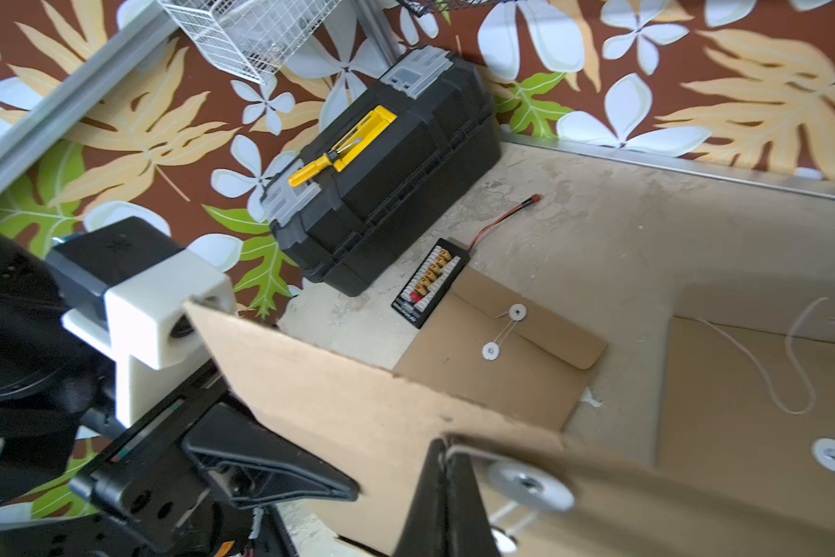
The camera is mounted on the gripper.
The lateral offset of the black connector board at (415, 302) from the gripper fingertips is 48 mm to the left.
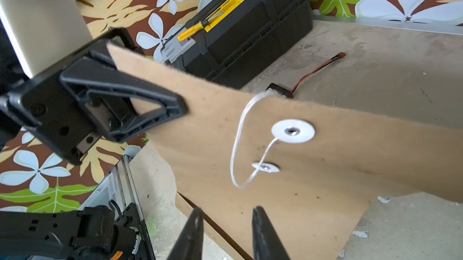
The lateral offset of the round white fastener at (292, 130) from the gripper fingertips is 38 mm to the right.
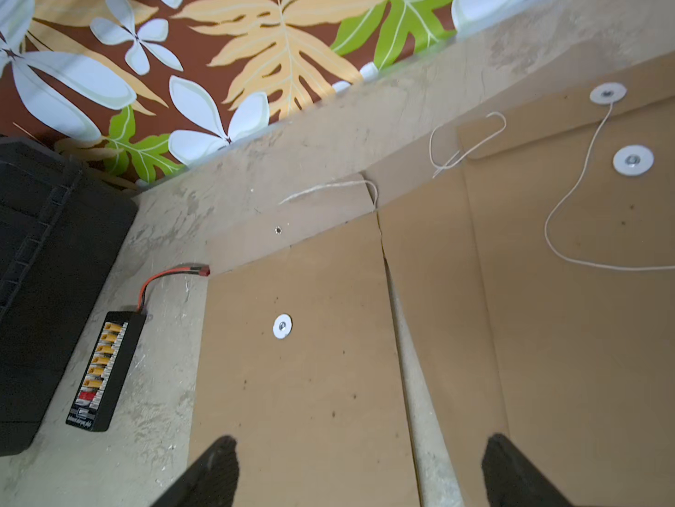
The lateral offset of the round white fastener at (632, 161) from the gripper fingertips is 206 mm to the right.
